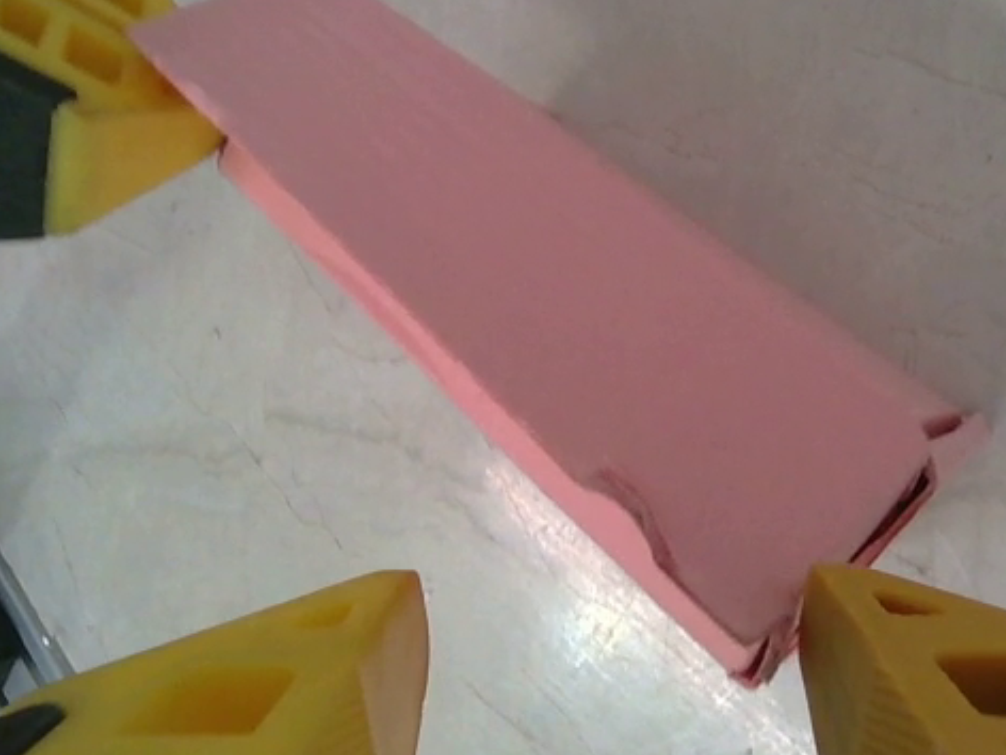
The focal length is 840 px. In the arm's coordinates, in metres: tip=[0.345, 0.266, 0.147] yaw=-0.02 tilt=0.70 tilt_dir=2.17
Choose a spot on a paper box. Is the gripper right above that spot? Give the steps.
Paper box: at (565, 318)
Where the gripper would land: (667, 582)
Offset right in the image ≈ -0.020 m
Offset up in the image ≈ 0.036 m
Image right, in the arm's axes = (cos(yaw), sin(yaw)) = (cos(-0.02), sin(-0.02)) = (1.000, -0.020)
Image up, in the arm's axes = (-sin(yaw), cos(yaw)) = (0.020, 1.000)
Move = offset right × image right + offset up × image up = -0.020 × (1.000, -0.020) + 0.036 × (0.020, 1.000) = (-0.019, 0.036) m
Target = tip + move = (0.345, 0.266) + (-0.019, 0.036) = (0.326, 0.302) m
Length of the move = √((-0.019)² + 0.036²) = 0.041 m
Lined up (within 0.02 m)? 0.041 ≥ 0.02, so no
